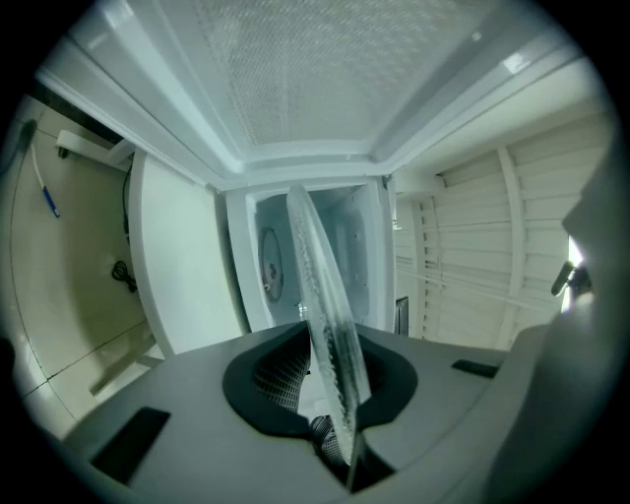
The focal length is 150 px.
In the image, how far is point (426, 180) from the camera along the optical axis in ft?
5.16

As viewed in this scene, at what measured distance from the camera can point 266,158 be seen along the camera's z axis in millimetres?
128

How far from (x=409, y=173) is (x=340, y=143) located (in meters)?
1.93

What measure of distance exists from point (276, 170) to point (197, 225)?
10.5cm

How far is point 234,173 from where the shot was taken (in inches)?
5.14

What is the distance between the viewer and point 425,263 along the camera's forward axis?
7.480 ft

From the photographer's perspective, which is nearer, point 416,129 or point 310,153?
point 416,129

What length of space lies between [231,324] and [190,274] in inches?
4.01

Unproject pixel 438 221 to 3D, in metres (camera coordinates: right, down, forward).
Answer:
(1.868, -0.443, 1.896)

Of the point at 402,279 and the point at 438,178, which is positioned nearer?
the point at 438,178

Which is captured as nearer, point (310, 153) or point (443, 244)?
point (310, 153)

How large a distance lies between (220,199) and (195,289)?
133 mm

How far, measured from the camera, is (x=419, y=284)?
237.8 cm

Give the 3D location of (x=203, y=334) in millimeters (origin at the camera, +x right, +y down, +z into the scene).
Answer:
(-114, 84, 115)

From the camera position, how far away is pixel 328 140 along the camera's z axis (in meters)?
0.12

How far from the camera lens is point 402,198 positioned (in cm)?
192.2

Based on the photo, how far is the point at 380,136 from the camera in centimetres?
11.2
